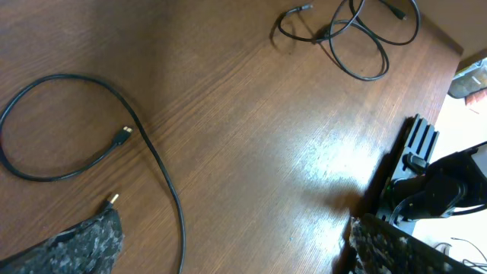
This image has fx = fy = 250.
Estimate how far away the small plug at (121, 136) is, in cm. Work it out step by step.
Physical span ≈ 2.9 cm
Endpoints: (114, 143), (130, 128)
Span in pixels = √((130 - 114)² + (143 - 128)²) = 22 px
Depth = focal length × physical span / span in pixels = 250 × 2.9 / 22 = 33.0 cm
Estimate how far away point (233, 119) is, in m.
0.399
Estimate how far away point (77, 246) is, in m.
0.069
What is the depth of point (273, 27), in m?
0.493
